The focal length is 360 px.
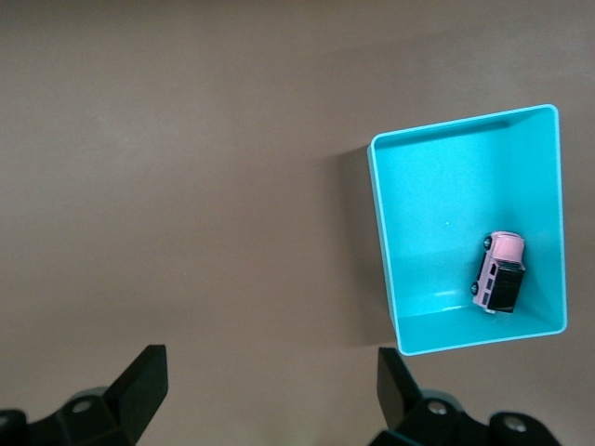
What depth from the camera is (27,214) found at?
0.522 meters

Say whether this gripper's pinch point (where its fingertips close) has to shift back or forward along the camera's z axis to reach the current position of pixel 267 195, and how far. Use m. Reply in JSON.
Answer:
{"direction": "forward", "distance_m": 0.346}

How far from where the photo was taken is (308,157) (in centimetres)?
50.0

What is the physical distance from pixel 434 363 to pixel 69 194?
607 mm

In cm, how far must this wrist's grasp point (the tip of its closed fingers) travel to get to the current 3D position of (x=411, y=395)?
6.8

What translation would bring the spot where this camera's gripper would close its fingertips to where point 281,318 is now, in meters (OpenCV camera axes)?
(-0.018, 0.082, 0.381)

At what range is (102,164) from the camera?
19.92 inches

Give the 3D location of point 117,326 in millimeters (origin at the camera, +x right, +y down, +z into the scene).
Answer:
(-282, 158, 552)

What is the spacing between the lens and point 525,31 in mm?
473

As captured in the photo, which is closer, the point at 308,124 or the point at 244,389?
the point at 308,124

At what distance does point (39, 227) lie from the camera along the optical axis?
1.725 ft

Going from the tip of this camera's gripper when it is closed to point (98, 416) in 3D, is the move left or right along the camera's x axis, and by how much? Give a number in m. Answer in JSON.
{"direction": "left", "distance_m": 0.047}

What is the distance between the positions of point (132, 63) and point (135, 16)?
0.060 meters

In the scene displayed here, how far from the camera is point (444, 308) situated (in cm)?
54.6

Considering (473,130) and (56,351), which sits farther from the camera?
(56,351)

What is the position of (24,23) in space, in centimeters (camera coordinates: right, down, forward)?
(-36.6, -26.7, 47.5)

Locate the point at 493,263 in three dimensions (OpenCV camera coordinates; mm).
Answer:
(269, 54, 500)

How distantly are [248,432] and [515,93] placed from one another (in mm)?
652

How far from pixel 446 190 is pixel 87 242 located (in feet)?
1.740

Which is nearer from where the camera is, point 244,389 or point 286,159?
point 286,159

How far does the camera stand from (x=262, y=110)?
0.489 metres

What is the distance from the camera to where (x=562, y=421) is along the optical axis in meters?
0.566

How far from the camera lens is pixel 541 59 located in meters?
0.478

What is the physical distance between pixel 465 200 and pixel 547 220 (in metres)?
0.104

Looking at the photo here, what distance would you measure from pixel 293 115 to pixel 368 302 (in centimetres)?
29.2
